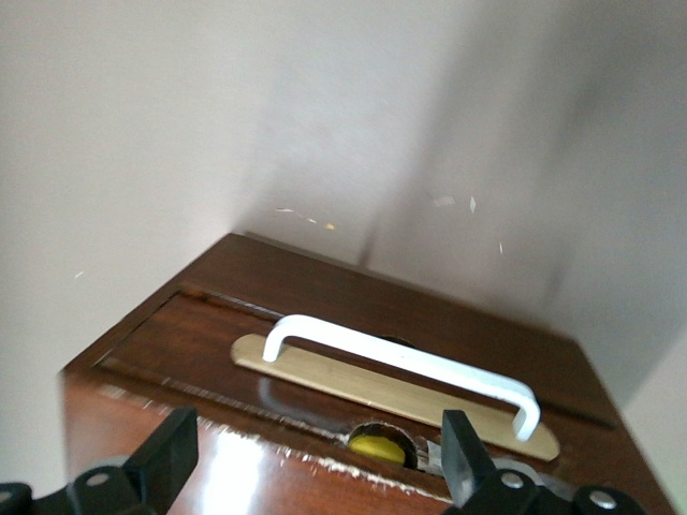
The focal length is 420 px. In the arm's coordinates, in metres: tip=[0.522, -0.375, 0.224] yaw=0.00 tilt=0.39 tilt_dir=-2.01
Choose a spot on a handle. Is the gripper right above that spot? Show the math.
Handle: pixel (407, 358)
Spot straight below the gripper: (379, 221)
Gap right in the image ≈ 0.032 m
Gap up in the image ≈ -0.020 m
Image right, in the arm's axes = (cos(yaw), sin(yaw)) = (cos(0.00), sin(0.00)) = (1.000, 0.000)
Image up, in the arm's axes = (-sin(yaw), cos(yaw)) = (0.000, 1.000)
Move = gap right × image right + gap up × image up = 0.032 × (1.000, 0.000) + (-0.020) × (0.000, 1.000) = (0.032, -0.020) m
Goal = tip + move = (0.522, -0.375) + (0.032, -0.020) = (0.554, -0.395) m
Distance to move = √(0.032² + (-0.020)²) = 0.038 m
Lined up (within 0.02 m)? 0.038 ≥ 0.02, so no
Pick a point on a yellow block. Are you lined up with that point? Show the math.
Yellow block: pixel (377, 445)
Spot straight below the gripper: (379, 221)
Gap right in the image ≈ 0.020 m
Gap up in the image ≈ -0.053 m
Image right, in the arm's axes = (cos(yaw), sin(yaw)) = (cos(0.00), sin(0.00)) = (1.000, 0.000)
Image up, in the arm's axes = (-sin(yaw), cos(yaw)) = (0.000, 1.000)
Move = gap right × image right + gap up × image up = 0.020 × (1.000, 0.000) + (-0.053) × (0.000, 1.000) = (0.020, -0.053) m
Goal = tip + move = (0.522, -0.375) + (0.020, -0.053) = (0.542, -0.428) m
Distance to move = √(0.020² + (-0.053)²) = 0.057 m
Lined up (within 0.02 m)? 0.057 ≥ 0.02, so no
